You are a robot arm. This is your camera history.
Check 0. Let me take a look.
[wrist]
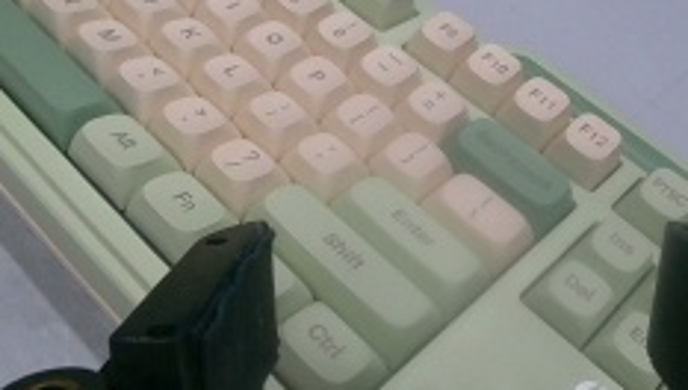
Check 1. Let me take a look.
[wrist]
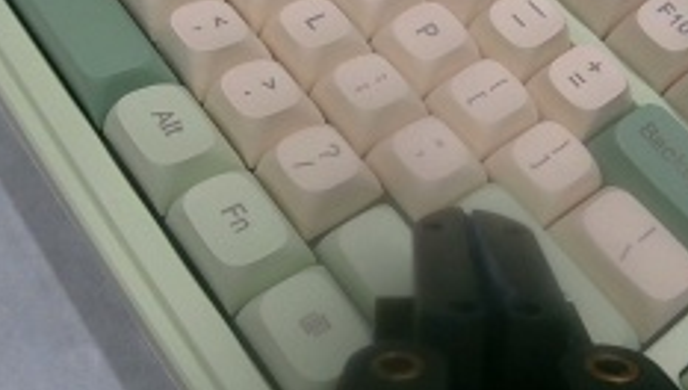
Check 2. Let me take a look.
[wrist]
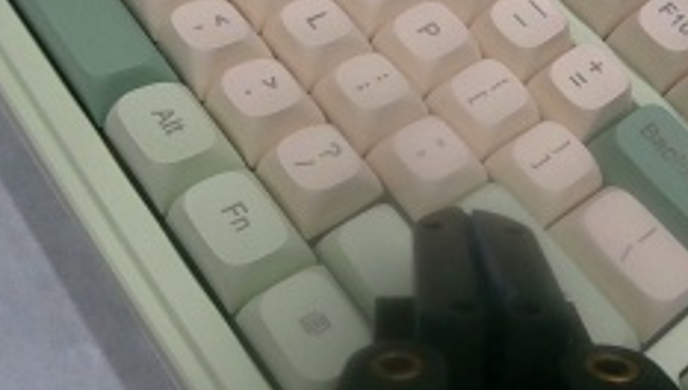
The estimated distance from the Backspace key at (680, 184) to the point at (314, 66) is 75 mm.
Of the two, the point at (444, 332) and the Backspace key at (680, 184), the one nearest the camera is the point at (444, 332).
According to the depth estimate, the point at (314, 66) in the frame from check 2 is 132 mm from the camera.
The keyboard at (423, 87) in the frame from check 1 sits 134 mm from the camera.
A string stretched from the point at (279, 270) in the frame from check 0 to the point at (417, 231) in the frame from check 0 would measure 35 mm.
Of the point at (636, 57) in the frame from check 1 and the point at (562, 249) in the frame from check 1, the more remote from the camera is the point at (636, 57) in the frame from check 1.
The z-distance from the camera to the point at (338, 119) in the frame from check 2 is 128 mm.
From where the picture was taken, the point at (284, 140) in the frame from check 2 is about 120 mm away.
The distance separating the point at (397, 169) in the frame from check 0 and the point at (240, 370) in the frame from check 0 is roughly 96 mm.
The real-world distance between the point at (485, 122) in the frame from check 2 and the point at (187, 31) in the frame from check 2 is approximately 61 mm.
